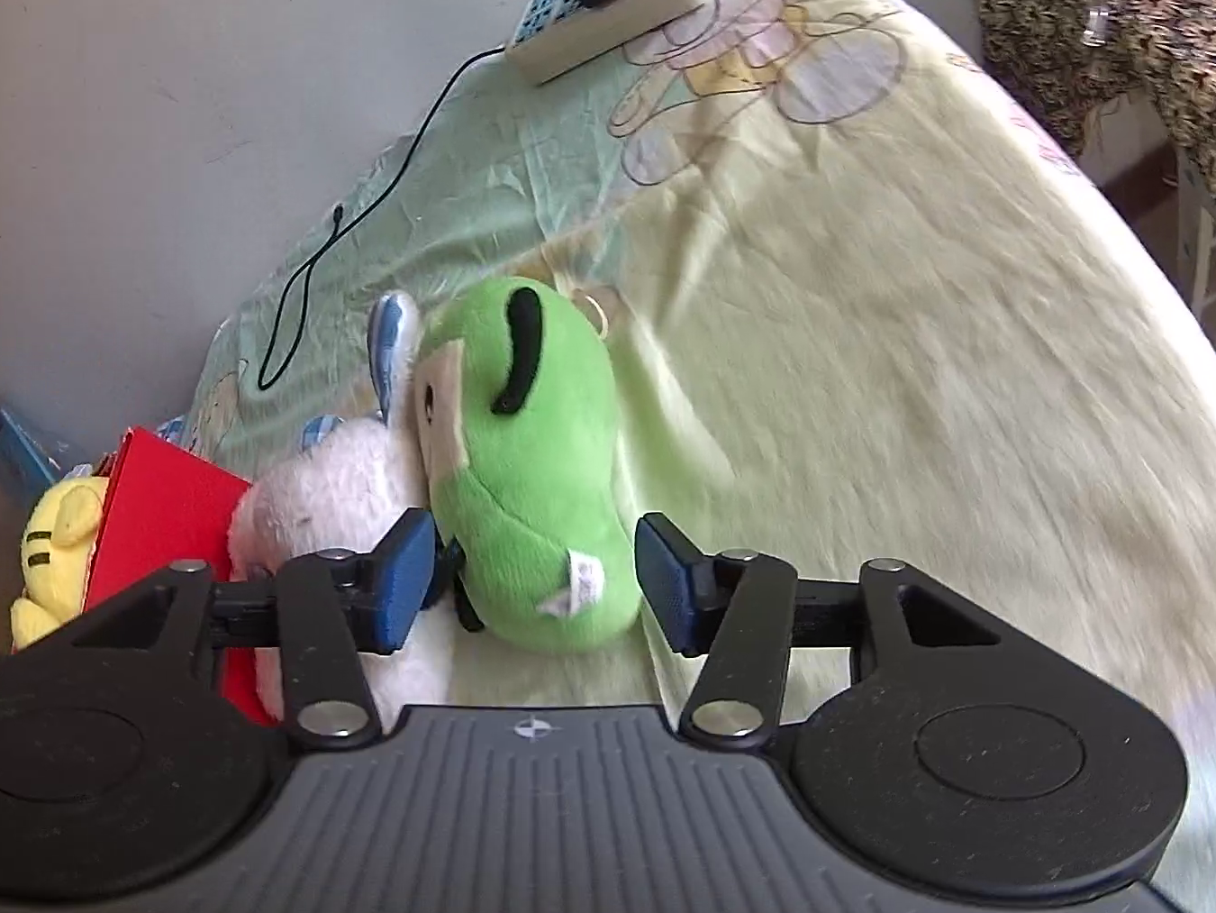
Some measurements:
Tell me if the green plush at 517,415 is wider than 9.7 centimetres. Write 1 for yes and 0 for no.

0

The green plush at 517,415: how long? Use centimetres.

about 12.2 centimetres

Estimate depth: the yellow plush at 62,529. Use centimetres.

about 25.0 centimetres

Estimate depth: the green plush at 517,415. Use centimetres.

about 20.2 centimetres

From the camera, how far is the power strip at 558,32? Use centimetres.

about 41.2 centimetres

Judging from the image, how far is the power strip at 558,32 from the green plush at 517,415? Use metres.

about 0.314 metres

